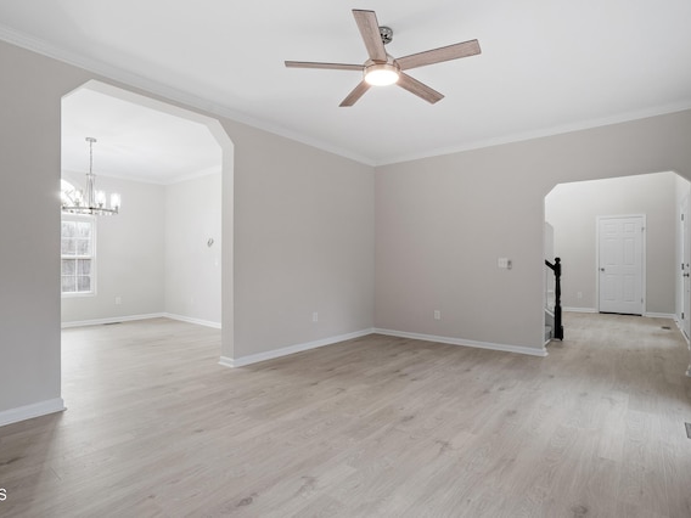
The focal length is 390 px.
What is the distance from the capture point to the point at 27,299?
2.87m

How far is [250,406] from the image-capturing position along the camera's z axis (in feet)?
10.2

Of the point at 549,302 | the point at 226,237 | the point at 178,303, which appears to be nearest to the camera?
the point at 226,237

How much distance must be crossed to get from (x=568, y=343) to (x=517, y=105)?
3385 mm

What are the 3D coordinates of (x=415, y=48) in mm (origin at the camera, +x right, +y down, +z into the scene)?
(522, -1565, 2865)

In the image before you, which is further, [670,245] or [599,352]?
[670,245]

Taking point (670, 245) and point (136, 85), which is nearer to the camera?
point (136, 85)

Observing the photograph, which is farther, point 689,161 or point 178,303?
point 178,303

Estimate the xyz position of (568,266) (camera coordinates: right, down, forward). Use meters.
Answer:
(5.03, 0.18, 8.59)

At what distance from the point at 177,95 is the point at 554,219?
323 inches

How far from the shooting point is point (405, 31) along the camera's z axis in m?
2.65

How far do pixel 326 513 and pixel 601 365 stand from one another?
3.80m

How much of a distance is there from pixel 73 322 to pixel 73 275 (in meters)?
0.85

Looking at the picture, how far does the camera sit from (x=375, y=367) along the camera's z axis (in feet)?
13.8

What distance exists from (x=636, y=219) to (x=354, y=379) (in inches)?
295

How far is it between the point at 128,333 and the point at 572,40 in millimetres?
6692

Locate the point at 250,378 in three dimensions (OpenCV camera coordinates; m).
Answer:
(-0.93, 1.17, 3.82)

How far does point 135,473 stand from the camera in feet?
7.04

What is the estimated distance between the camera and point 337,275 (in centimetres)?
558

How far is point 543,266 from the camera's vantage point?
15.3 feet

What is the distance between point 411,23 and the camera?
2568 millimetres

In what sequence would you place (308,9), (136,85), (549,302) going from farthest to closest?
(549,302) > (136,85) > (308,9)

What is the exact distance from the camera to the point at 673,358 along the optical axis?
14.6 feet
